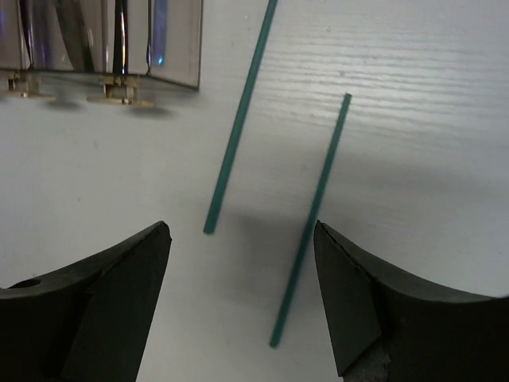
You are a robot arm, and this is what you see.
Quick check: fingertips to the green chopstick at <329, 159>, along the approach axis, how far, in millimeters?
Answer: Around 65 millimeters to go.
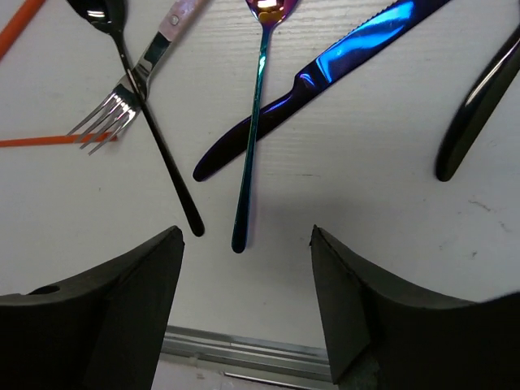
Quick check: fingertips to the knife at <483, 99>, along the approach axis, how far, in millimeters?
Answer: Around 81 millimeters to go.
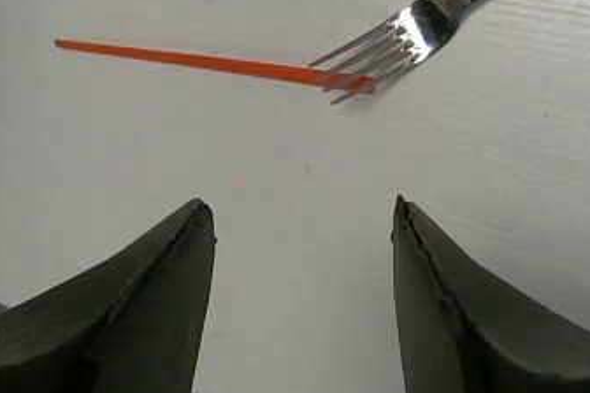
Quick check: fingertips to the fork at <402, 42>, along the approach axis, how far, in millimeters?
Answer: Around 145 millimeters to go.
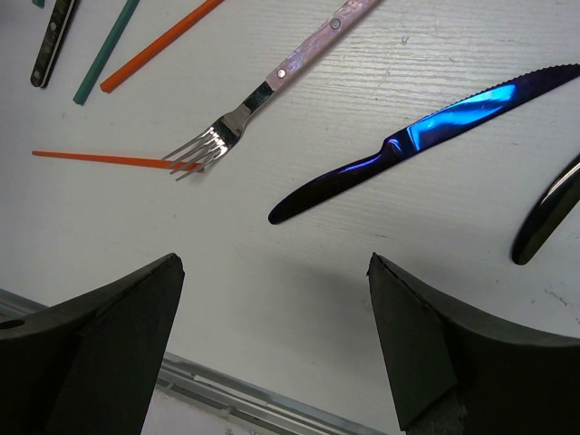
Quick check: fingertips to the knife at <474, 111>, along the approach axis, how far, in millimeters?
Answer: Around 108 millimeters to go.
